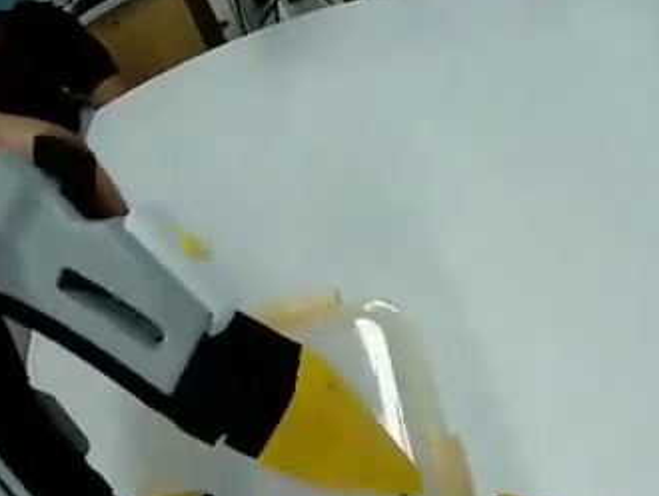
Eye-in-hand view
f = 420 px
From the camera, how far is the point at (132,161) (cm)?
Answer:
40.0
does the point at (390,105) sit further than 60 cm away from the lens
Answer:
no
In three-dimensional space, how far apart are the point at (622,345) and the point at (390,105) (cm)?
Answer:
25.2
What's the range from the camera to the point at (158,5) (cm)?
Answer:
138.7
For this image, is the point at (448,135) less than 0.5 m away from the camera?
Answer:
yes
